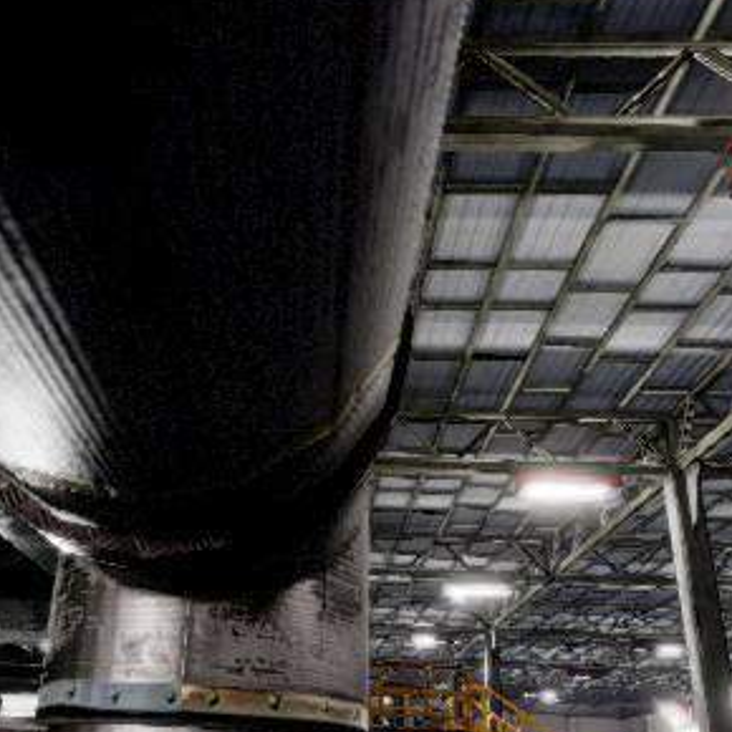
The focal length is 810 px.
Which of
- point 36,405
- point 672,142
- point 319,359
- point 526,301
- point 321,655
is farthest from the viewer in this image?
point 526,301

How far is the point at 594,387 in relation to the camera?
13.8m

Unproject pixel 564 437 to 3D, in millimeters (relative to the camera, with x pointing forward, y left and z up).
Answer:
(15589, -3605, -1432)

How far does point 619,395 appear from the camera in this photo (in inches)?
552

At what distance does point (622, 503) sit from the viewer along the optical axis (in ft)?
62.0

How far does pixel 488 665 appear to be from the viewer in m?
26.7

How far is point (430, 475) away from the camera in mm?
17292

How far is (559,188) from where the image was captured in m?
9.38

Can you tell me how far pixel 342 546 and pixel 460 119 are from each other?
21.1 ft

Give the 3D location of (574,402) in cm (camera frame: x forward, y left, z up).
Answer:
(1426, -344, -71)

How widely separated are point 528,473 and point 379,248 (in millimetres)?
13579

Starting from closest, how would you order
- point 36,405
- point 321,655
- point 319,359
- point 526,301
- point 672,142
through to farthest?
point 36,405, point 319,359, point 321,655, point 672,142, point 526,301

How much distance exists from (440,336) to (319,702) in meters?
11.3

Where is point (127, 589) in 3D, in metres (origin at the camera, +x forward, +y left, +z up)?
(1.02, 0.32, -0.30)

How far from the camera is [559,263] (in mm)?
10672

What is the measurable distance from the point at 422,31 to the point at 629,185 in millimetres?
9625

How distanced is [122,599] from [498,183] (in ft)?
28.9

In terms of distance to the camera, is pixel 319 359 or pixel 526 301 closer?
pixel 319 359

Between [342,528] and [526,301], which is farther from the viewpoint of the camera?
[526,301]

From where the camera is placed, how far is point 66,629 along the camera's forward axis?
105cm

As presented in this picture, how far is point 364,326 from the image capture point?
0.61 meters

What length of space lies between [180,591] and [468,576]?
20.4 m
